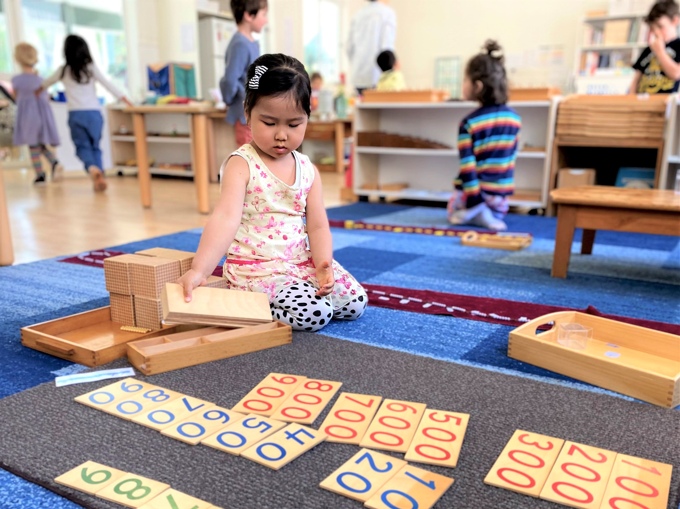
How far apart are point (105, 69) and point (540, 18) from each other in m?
5.21

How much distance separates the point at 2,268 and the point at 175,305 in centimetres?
131

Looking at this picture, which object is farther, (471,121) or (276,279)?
(471,121)

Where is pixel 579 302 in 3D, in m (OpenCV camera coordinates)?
(0.74, 0.15, 1.79)

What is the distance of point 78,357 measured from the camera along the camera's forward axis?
1.27 m

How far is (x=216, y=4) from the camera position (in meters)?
6.79

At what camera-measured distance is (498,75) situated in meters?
3.05

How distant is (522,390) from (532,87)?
3084 millimetres

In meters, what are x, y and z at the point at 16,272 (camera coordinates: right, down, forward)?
(-1.19, 0.06, 2.11)

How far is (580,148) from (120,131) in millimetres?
4789

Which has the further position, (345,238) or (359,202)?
(359,202)

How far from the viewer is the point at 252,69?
1386 mm

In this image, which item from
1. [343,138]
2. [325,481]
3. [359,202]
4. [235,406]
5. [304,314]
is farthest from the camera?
[343,138]

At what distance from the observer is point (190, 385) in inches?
45.8

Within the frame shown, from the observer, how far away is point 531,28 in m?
6.80

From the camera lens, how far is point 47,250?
251cm

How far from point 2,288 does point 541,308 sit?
172 cm

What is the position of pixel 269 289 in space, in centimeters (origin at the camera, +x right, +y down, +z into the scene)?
(-18, 9, 151)

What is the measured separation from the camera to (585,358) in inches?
47.4

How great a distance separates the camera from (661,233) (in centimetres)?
189

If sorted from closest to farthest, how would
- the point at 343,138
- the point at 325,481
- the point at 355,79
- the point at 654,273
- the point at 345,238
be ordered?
the point at 325,481, the point at 654,273, the point at 345,238, the point at 355,79, the point at 343,138

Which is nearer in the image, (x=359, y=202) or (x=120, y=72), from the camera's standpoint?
(x=359, y=202)

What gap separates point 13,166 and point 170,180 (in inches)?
82.1
